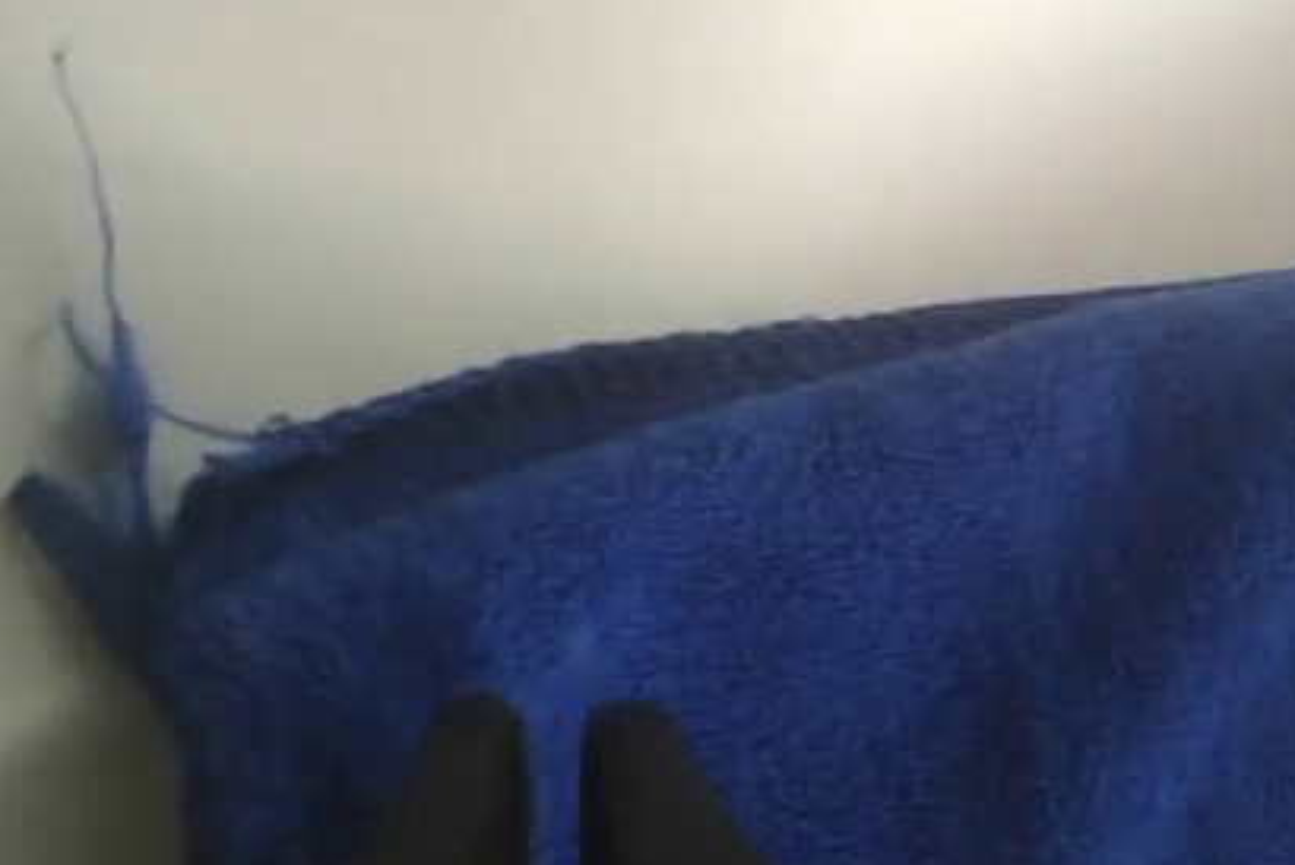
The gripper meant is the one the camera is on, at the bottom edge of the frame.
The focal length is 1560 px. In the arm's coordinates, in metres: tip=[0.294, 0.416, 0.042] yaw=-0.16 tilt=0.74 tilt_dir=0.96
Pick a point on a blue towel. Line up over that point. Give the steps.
Blue towel: at (1106, 638)
Spot straight below the gripper: (421, 828)
Error right in the image ≈ 0.078 m
Error up in the image ≈ 0.023 m
Image right, in the arm's axes = (cos(yaw), sin(yaw)) = (cos(-0.16), sin(-0.16)) = (0.987, -0.159)
Image up, in the arm's axes = (-sin(yaw), cos(yaw)) = (0.159, 0.987)
Move = error right · image right + error up · image up = 0.078 · (0.987, -0.159) + 0.023 · (0.159, 0.987) = (0.081, 0.010) m
Goal = tip + move = (0.294, 0.416) + (0.081, 0.010) = (0.375, 0.426) m
Length of the move = √(0.081² + 0.010²) = 0.082 m
Lined up to begin with (within 0.02 m)? 0.082 ≥ 0.02, so no
